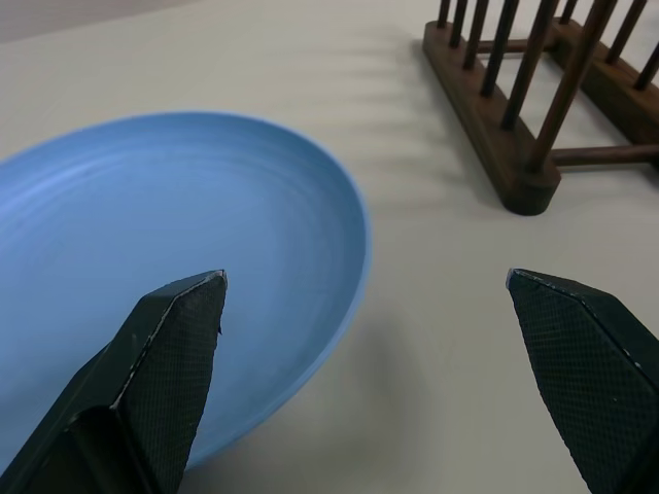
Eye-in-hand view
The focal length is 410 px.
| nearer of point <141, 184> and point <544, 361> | point <544, 361> |
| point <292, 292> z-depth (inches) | 5.9 |
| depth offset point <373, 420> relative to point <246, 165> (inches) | -3.3 |
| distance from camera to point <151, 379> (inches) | 2.5 |
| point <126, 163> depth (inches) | 8.5 |
